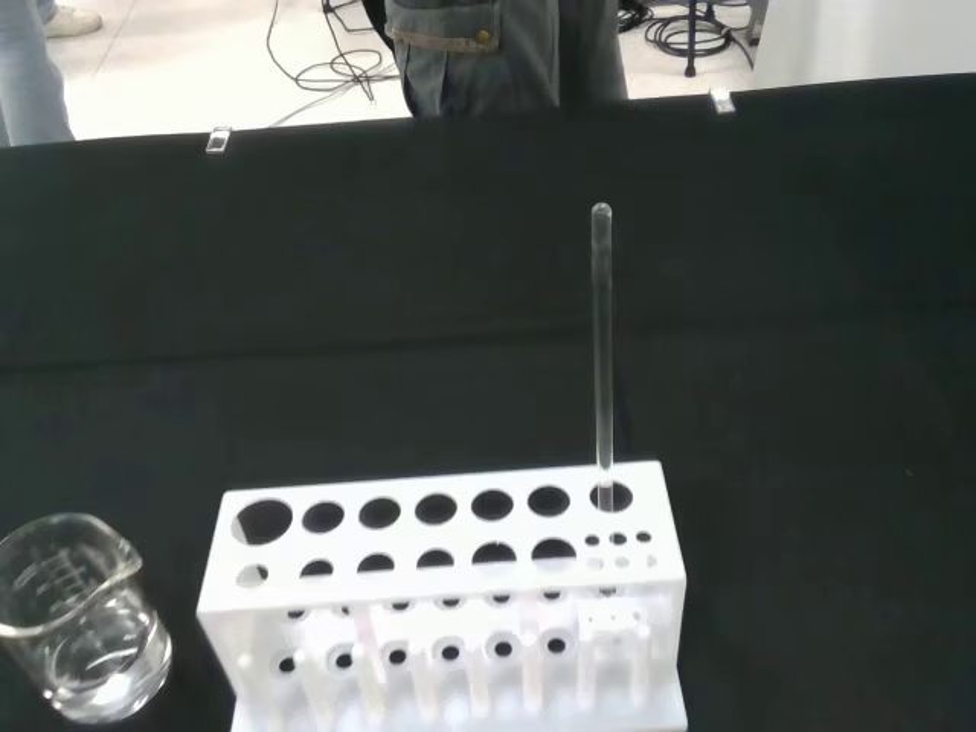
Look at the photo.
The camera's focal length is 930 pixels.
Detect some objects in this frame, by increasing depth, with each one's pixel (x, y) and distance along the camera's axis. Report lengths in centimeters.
glass stirring rod: [601, 214], 37.5 cm
clear glass beaker: [75, 616], 44.0 cm
white test tube rack: [485, 601], 45.5 cm
black cable: [346, 75], 262.5 cm
black cable: [668, 35], 266.2 cm

